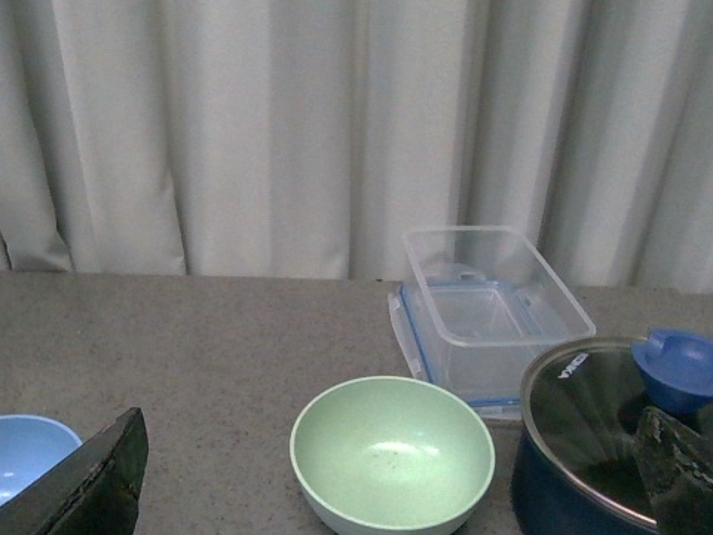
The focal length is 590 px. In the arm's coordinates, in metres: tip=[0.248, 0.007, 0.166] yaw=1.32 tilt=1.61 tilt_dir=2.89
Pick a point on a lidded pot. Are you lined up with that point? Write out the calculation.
Lidded pot: pixel (599, 520)
Where the gripper would land if lowered vertically: below the picture
Error right in the picture ≈ 0.134 m
Error up in the picture ≈ 0.147 m
Picture right, in the arm's axes = (cos(yaw), sin(yaw)) = (cos(1.32), sin(1.32)) = (0.248, 0.969)
Picture up, in the arm's axes = (-sin(yaw), cos(yaw)) = (-0.969, 0.248)
Move = error right × picture right + error up × picture up = 0.134 × (0.248, 0.969) + 0.147 × (-0.969, 0.248) = (-0.109, 0.166) m
Target = tip + move = (0.248, 0.007) + (-0.109, 0.166) = (0.139, 0.173) m
Length of the move = √((-0.109)² + 0.166²) = 0.199 m
Lined up (within 0.02 m)? 0.199 ≥ 0.02, so no
